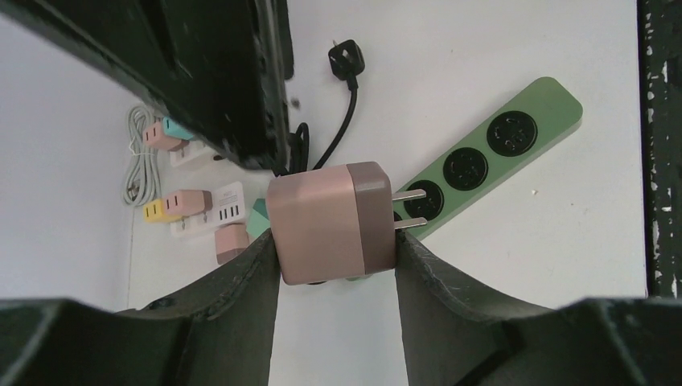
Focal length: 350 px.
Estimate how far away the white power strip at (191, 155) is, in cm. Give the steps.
Real span ≈ 3.7 cm
Edges: (186, 145), (198, 168)
Apparent span = √((198 - 186)² + (168 - 145)²) = 26 px
Depth = focal length · real span / apparent span = 350 · 3.7 / 26 = 49.8 cm
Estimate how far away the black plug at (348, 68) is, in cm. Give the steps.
Real span ≈ 5.3 cm
Edges: (341, 42), (354, 89)
Apparent span = √((354 - 341)² + (89 - 42)²) = 49 px
Depth = focal length · real span / apparent span = 350 · 5.3 / 49 = 37.9 cm
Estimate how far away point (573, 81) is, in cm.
27.9
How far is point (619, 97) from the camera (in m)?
0.262
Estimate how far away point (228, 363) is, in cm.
7.2
